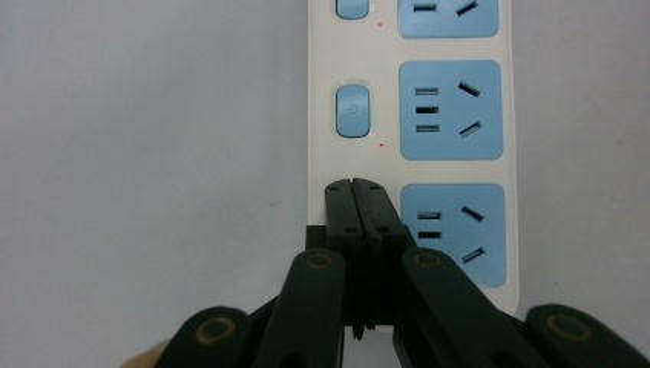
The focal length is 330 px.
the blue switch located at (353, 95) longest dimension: 2 cm
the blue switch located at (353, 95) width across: 1 cm
